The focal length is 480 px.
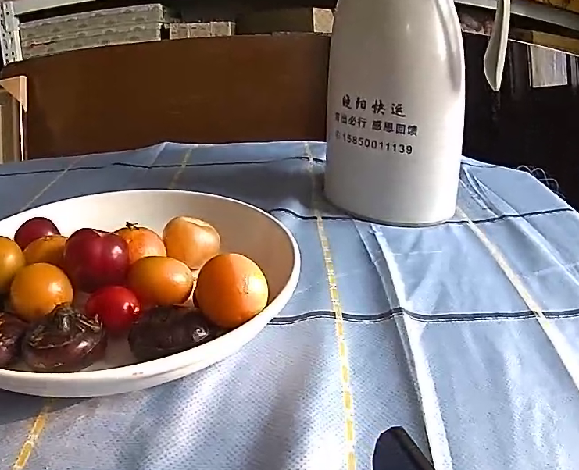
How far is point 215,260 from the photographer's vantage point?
244mm

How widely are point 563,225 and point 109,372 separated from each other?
444 millimetres

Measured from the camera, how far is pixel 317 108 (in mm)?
1216

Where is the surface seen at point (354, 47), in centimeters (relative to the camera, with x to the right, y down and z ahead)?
(6.5, -17.1, 41.5)

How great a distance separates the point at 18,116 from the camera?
1.078 meters

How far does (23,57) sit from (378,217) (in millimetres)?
1145

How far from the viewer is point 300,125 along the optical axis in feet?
4.018

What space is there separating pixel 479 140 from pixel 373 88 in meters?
1.005

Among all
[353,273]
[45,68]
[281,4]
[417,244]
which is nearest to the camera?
[353,273]

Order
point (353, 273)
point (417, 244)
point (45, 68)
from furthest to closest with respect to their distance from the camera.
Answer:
point (45, 68) → point (417, 244) → point (353, 273)

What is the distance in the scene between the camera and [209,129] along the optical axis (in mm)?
1205

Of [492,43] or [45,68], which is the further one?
[45,68]

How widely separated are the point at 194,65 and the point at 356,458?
44.22 inches

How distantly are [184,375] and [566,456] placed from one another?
7.98 inches

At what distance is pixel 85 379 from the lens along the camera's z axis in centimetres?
18.4

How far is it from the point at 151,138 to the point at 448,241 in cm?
95.4

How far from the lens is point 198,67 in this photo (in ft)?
3.797

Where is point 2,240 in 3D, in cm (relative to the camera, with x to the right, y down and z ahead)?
(-17.1, -0.1, 25.3)

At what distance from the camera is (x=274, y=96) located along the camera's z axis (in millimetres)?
1196

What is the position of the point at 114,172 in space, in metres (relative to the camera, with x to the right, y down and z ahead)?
(-0.211, -0.080, 0.561)

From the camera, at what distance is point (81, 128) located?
1.162m

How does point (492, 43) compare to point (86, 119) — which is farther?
point (86, 119)

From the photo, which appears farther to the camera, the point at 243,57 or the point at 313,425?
the point at 243,57
